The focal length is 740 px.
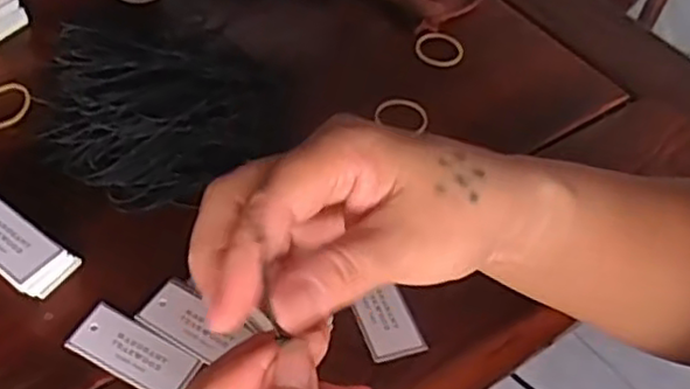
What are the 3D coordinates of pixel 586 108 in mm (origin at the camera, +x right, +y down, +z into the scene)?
(151, -54, 479)

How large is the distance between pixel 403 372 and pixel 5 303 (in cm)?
18.9

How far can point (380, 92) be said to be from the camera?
46.2 centimetres

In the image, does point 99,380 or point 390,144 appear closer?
point 390,144

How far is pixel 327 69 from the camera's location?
0.467m

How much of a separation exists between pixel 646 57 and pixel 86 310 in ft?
1.303

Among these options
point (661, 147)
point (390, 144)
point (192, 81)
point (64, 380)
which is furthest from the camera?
point (661, 147)

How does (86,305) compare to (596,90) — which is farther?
(596,90)

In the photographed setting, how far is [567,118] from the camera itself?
1.559 ft

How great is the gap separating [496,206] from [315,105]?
0.195 m

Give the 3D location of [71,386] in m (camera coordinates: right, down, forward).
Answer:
(-0.120, 0.084, 0.314)

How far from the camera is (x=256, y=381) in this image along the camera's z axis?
0.776 feet

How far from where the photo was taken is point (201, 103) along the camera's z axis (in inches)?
15.75

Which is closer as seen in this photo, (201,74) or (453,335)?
(453,335)

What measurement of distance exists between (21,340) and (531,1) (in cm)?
41.3

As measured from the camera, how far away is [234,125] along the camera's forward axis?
15.79 inches

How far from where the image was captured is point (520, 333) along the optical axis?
14.17 inches

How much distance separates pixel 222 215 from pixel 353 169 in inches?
1.95

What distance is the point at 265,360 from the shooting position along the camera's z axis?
9.41 inches

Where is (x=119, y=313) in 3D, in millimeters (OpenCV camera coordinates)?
(-106, 56, 339)

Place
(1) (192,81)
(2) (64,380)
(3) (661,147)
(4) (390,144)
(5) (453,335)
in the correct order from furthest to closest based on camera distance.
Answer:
1. (3) (661,147)
2. (1) (192,81)
3. (5) (453,335)
4. (2) (64,380)
5. (4) (390,144)

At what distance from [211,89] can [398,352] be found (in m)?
0.177

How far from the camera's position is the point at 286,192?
0.244 meters
